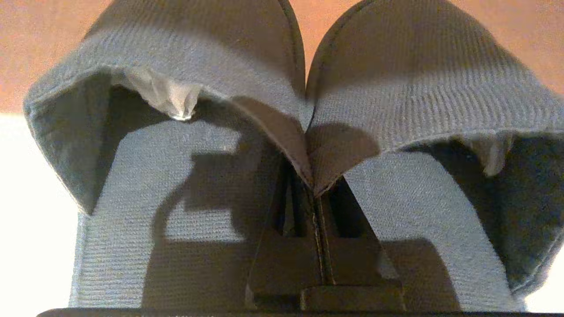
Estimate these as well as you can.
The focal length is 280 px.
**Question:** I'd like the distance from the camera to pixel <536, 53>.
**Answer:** Approximately 325 millimeters

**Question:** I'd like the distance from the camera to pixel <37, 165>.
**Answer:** Approximately 229 millimeters

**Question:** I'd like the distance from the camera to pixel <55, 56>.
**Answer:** Approximately 254 millimeters

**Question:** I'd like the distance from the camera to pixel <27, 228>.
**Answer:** Approximately 217 millimeters

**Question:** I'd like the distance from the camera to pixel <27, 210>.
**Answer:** Approximately 220 millimeters

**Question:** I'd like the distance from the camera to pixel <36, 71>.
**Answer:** Approximately 248 millimeters

